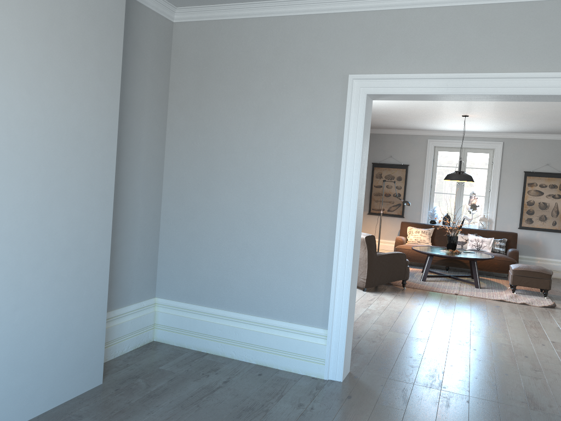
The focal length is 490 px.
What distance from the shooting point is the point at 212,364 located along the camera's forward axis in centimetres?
366

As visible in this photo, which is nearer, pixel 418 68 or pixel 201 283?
pixel 418 68

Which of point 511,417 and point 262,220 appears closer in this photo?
point 511,417

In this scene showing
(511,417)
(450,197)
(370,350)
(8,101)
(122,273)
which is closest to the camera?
(8,101)

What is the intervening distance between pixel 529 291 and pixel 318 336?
542 cm

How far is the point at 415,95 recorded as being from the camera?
10.9 ft

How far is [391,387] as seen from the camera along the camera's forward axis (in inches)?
137

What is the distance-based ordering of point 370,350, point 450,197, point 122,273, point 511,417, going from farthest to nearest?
point 450,197 > point 370,350 > point 122,273 > point 511,417

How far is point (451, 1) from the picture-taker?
319cm

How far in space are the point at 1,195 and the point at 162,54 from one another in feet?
6.46

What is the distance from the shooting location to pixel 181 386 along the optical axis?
10.6 ft

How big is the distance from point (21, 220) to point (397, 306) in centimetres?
459

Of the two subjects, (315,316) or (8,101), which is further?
(315,316)

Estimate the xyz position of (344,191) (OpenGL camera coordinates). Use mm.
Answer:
(460, 117, -3474)

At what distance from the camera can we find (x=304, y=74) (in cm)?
360

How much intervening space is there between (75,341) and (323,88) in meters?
2.36

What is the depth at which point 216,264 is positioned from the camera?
3897mm

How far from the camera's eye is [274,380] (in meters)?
3.44

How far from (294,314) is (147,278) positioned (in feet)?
4.15

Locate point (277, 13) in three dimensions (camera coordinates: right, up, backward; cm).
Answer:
(-2, 145, -366)

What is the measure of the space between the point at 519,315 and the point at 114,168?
5.21 m

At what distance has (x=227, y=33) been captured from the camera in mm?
3830

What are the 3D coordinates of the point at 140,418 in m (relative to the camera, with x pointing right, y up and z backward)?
(-0.80, -1.20, -2.77)
